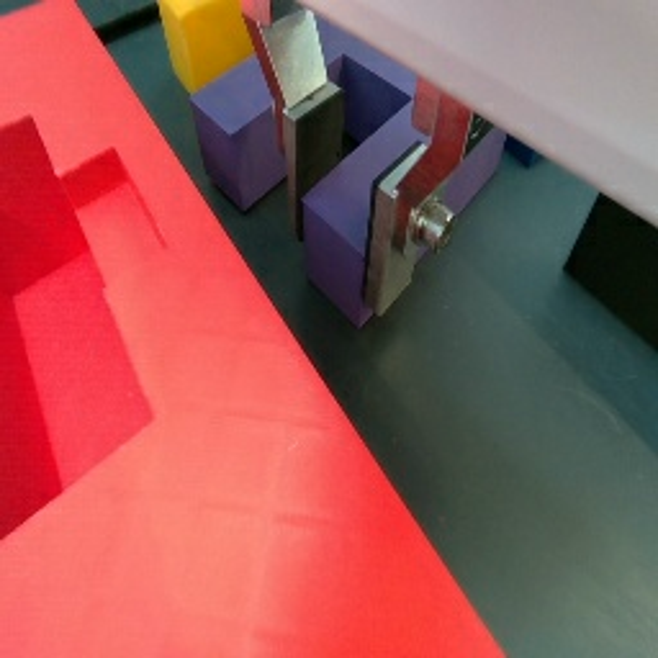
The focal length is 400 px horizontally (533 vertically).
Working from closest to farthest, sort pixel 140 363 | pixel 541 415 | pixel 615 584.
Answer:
pixel 140 363 < pixel 615 584 < pixel 541 415

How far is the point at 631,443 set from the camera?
0.13 m

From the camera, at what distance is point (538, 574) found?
0.370 feet

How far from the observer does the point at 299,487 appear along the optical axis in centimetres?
7.1

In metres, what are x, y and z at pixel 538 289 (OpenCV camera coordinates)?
(0.086, -0.013, 0.159)

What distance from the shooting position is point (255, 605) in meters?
0.06

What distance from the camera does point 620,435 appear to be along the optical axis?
13.0 centimetres

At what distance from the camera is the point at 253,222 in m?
0.18

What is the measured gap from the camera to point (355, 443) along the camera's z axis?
0.244ft

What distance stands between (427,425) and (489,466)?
2.1 cm

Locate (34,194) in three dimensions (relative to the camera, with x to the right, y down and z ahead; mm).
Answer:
(-102, -37, 142)

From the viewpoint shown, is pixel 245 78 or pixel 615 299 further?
pixel 245 78

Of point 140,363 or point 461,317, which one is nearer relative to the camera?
point 140,363

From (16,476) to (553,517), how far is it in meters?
0.15

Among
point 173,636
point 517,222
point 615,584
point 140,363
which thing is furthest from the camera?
point 517,222

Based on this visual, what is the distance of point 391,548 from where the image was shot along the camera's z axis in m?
0.07

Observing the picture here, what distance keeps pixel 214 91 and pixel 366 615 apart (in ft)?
0.55

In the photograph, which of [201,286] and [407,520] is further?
[201,286]

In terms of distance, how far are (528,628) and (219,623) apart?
88 mm

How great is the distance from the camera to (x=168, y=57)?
253 millimetres

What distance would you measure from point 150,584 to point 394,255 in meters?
0.09

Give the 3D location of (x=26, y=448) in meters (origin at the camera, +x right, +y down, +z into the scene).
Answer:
(-0.083, 0.025, 0.112)

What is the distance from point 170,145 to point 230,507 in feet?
0.59
